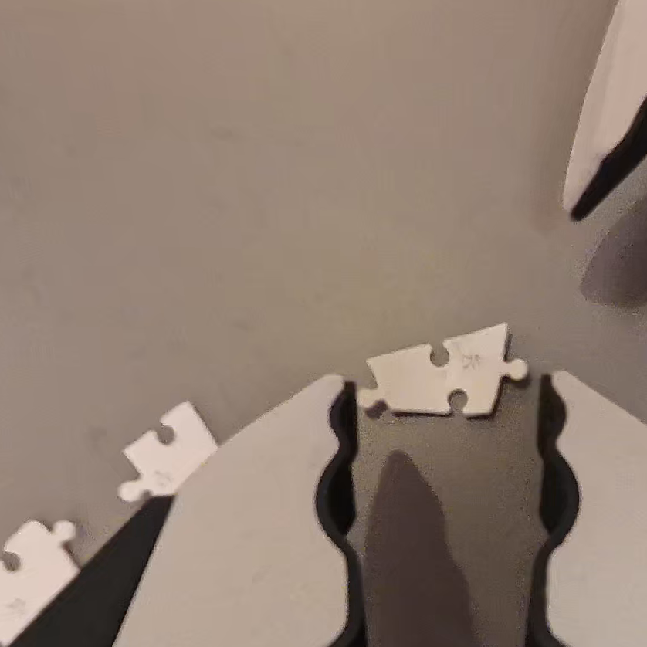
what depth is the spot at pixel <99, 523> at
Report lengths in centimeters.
18.8 centimeters
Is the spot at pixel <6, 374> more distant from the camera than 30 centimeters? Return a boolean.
False
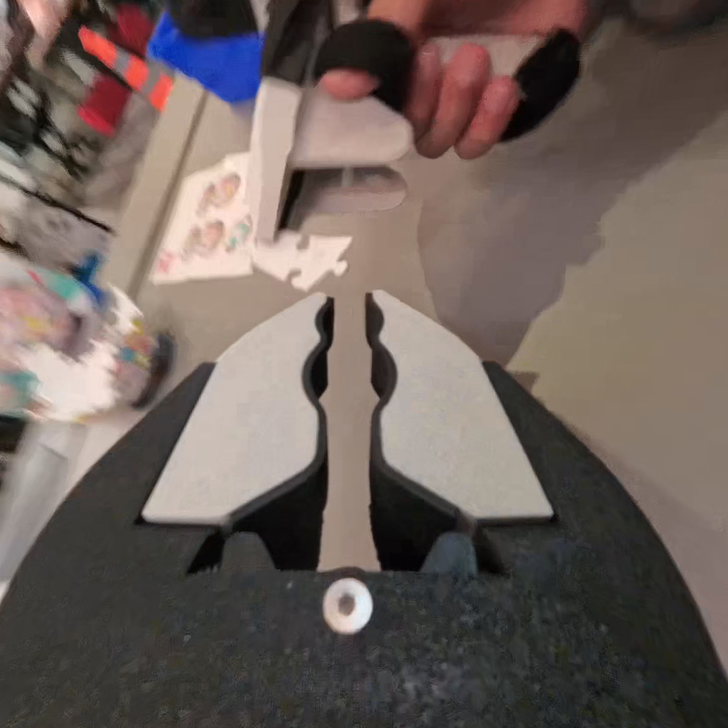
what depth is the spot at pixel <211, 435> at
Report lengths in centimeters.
7.7 centimeters
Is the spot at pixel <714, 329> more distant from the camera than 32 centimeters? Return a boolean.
False
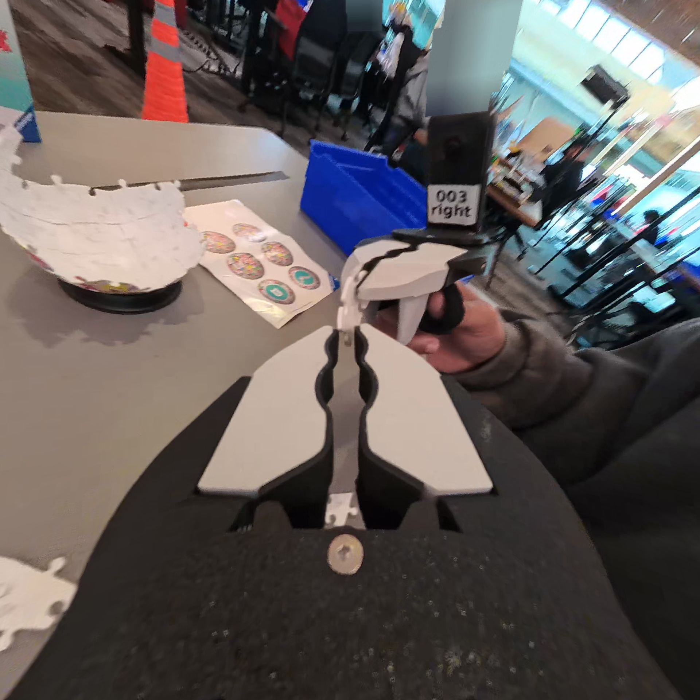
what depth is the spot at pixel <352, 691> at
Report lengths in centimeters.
3.6 centimeters
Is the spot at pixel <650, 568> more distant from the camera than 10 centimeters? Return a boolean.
True
